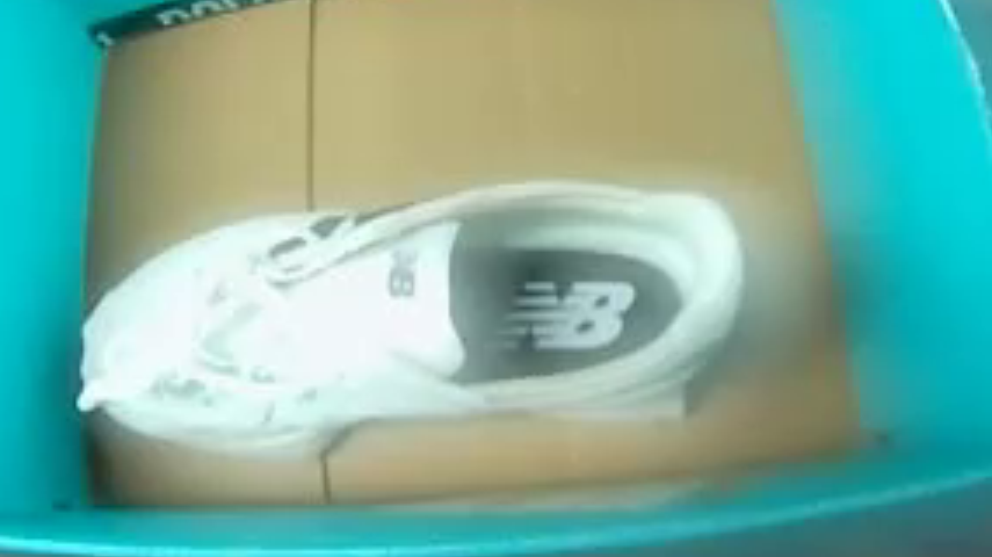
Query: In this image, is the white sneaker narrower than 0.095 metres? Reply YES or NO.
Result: YES
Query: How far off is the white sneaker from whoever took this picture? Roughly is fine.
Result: Roughly 0.25 metres
